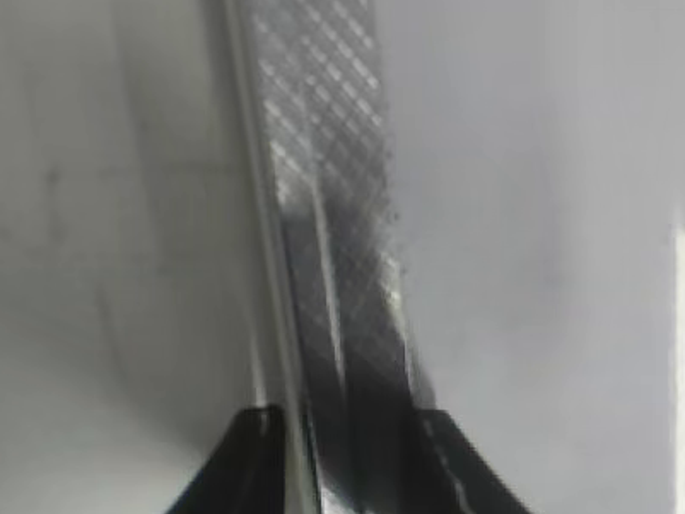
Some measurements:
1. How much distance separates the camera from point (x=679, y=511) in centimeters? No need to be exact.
Somewhere near 15 cm.
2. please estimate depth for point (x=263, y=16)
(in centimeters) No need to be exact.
Its depth is about 11 cm.
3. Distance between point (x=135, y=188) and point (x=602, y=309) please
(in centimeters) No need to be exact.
8 cm or so.
